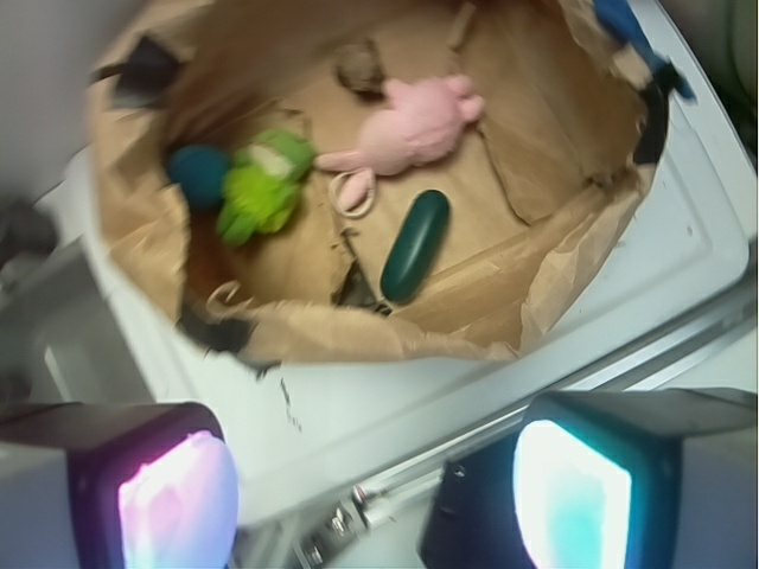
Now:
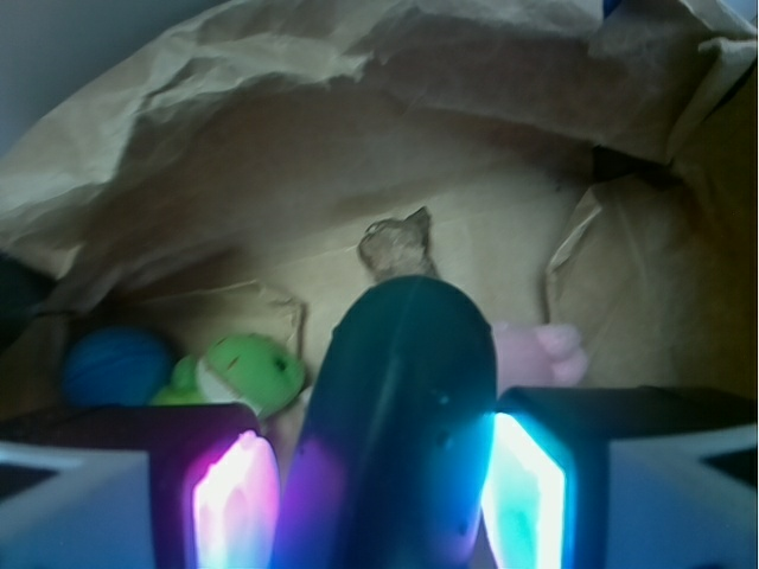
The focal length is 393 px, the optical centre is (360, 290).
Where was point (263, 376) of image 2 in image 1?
[291, 144]
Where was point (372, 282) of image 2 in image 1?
[347, 94]
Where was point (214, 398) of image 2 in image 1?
[264, 161]
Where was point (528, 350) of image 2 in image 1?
[440, 89]
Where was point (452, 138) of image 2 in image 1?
out of view
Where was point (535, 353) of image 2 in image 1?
[445, 93]
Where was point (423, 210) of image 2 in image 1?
[369, 38]
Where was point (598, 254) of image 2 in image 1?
[485, 45]
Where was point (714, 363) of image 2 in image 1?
[574, 95]
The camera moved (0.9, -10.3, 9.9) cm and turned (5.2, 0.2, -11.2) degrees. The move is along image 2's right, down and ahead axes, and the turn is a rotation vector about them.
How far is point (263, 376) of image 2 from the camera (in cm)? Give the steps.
In image 1: (291, 144)
Lens distortion: small
Corrected for the turn = (291, 144) rotated by (-5.2, -0.2, 11.2) degrees = (317, 173)
Parallax in y = 173 - 376 = -203 px
Pixels from centre = 173 - 290 = -117 px
Depth = (focal length * move down - pixels from centre * move ahead) / parallax = (393 * (-10.3) - (-117) * 9.9) / (-203) = (-4047.9 - (-1158.3)) / (-203) = -2889.6 / (-203) = 14.2 cm
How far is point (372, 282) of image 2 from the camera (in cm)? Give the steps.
In image 1: (347, 94)
Lens distortion: small
Corrected for the turn = (347, 94) rotated by (-5.2, -0.2, 11.2) degrees = (380, 138)
Parallax in y = 138 - 282 = -144 px
Pixels from centre = 138 - 290 = -152 px
Depth = (focal length * move down - pixels from centre * move ahead) / parallax = (393 * (-10.3) - (-152) * 9.9) / (-144) = (-4047.9 - (-1504.8)) / (-144) = -2543.1 / (-144) = 17.7 cm
